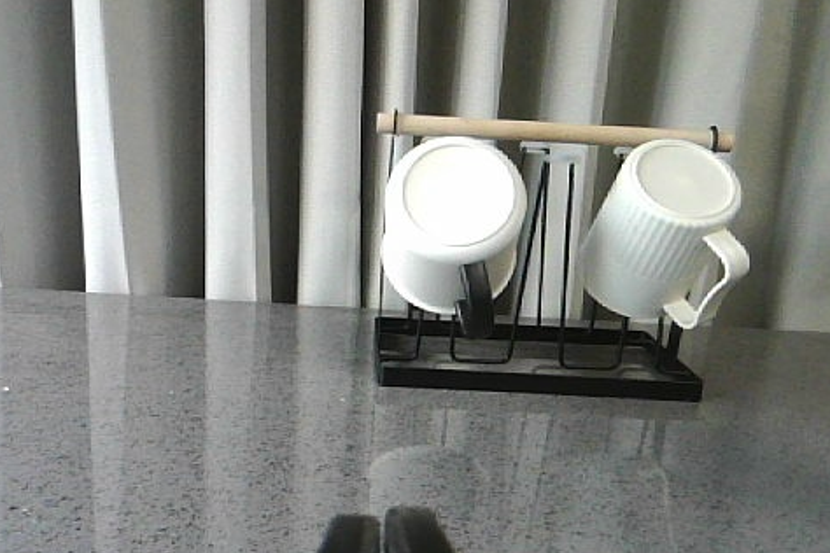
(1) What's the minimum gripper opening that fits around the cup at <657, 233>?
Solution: about 3.9 inches
